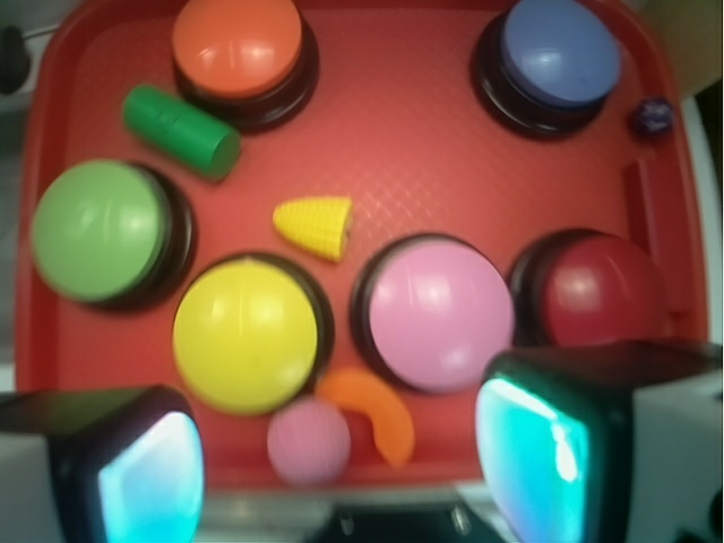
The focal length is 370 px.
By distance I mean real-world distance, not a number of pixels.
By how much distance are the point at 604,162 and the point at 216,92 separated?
234mm

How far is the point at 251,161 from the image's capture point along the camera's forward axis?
0.218m

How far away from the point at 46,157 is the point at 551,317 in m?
0.298

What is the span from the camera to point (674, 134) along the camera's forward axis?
0.707 feet

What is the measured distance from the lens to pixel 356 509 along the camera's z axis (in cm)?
18.9

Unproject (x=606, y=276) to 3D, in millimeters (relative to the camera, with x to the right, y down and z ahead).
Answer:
(136, 0, 186)

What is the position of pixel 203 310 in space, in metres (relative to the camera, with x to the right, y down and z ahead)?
(-0.068, 0.016, 0.178)

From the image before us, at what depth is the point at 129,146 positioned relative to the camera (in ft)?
0.712

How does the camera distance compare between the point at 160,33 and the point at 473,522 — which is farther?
the point at 160,33

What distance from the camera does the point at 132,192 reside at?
0.186m

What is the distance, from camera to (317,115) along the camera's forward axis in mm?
221

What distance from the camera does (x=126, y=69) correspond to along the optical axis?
0.221 m

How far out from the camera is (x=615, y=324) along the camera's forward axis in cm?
18.5

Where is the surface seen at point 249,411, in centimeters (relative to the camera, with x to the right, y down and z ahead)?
(-4.6, 6.5, 18.0)

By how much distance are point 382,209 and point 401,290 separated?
0.186 feet

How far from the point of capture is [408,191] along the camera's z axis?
21.8 cm

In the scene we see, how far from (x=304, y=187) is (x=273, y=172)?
2.1 centimetres

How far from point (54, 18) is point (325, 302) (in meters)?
0.268

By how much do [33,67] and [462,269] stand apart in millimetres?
304

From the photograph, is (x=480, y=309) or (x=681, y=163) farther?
(x=681, y=163)

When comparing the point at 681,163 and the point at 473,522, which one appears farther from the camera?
the point at 681,163
